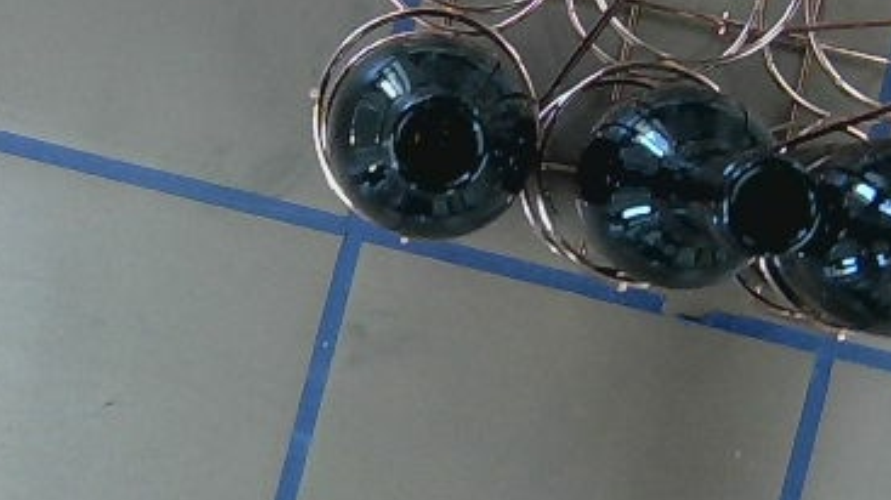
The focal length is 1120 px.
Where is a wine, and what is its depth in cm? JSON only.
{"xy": [433, 122], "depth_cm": 28.2}
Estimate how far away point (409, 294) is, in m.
0.54
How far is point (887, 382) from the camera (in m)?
0.55
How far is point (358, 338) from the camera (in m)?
0.54
